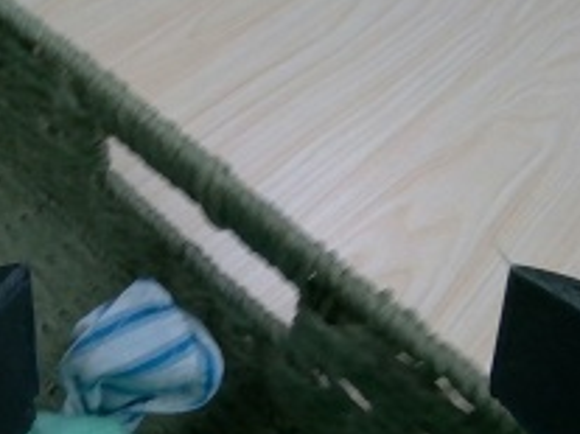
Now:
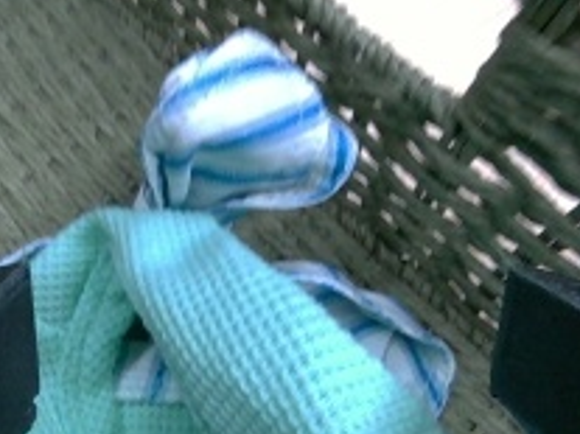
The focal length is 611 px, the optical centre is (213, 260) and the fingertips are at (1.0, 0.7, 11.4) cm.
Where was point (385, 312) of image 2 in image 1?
out of view
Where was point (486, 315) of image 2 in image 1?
out of view
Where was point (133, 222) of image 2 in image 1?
[57, 430]
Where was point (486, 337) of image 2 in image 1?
out of view
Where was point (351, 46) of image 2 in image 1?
[215, 286]
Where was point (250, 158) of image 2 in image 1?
[141, 381]
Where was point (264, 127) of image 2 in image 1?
[147, 361]
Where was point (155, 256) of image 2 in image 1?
out of view
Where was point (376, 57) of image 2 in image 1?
[233, 295]
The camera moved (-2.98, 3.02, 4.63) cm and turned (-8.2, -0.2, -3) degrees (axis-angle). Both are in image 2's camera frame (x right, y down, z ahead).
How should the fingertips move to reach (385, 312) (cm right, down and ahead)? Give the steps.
Match in image 1: out of view, so can't triangulate
Depth ≈ 16.3 cm
Right of the camera = (x − centre x) × depth ÷ focal length = (385 − 213) × 16.3 ÷ 611 = 4.6 cm
Down from the camera = (y − centre y) × depth ÷ focal length = (312 − 260) × 16.3 ÷ 611 = 1.4 cm
Offset = (right, down, depth) − fingertips = (4.6, 1.4, 16.3) − (1.0, 0.7, 11.4) = (3.6, 0.7, 4.9) cm
Between the fingers? no
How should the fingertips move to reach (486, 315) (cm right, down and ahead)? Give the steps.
Match in image 1: out of view, so can't triangulate
Depth ≈ 17.1 cm
Right of the camera = (x − centre x) × depth ÷ focal length = (486 − 213) × 17.1 ÷ 611 = 7.6 cm
Down from the camera = (y − centre y) × depth ÷ focal length = (315 − 260) × 17.1 ÷ 611 = 1.5 cm
Offset = (right, down, depth) − fingertips = (7.6, 1.5, 17.1) − (1.0, 0.7, 11.4) = (6.6, 0.8, 5.7) cm
Between the fingers? no
